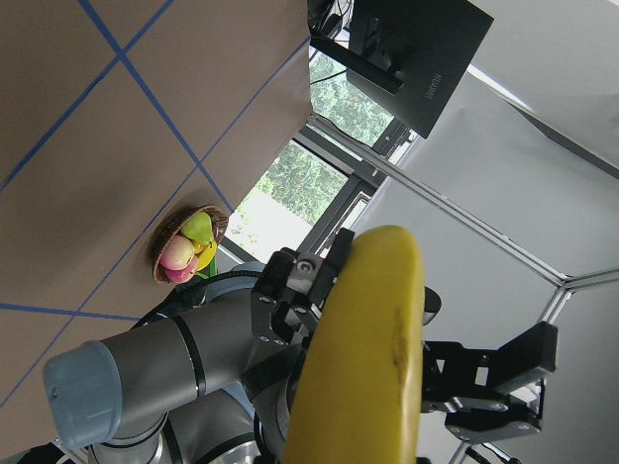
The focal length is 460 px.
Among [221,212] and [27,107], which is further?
[221,212]

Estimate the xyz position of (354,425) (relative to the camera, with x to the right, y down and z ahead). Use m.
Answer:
(0.015, 0.066, 0.156)

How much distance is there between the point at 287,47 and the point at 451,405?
3.067ft

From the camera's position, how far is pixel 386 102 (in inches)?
53.53

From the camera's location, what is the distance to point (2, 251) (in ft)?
2.127

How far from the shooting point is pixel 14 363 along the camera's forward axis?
0.855 meters

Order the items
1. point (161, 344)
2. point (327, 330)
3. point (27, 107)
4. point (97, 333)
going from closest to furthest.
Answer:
point (327, 330), point (161, 344), point (27, 107), point (97, 333)

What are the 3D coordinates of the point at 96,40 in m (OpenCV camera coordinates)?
(-0.262, -0.237, 0.564)

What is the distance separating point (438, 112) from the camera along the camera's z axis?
1235mm

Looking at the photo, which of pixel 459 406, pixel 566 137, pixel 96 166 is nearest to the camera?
pixel 459 406

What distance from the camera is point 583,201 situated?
106.73 inches

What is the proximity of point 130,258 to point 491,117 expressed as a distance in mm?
2483

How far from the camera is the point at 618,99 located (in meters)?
2.315

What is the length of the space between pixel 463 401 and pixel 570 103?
2.775m

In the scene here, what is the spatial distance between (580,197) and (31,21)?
2933mm

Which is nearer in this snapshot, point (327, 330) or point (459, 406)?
point (327, 330)

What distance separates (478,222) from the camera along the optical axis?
4.458 ft

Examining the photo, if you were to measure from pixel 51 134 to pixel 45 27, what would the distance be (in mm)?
146

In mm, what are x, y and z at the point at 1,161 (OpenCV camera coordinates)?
(-372, -85, 553)

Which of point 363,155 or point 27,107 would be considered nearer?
point 27,107

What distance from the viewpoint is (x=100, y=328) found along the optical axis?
42.91 inches

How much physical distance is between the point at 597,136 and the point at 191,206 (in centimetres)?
249.6

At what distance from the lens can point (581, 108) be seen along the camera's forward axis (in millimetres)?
2520
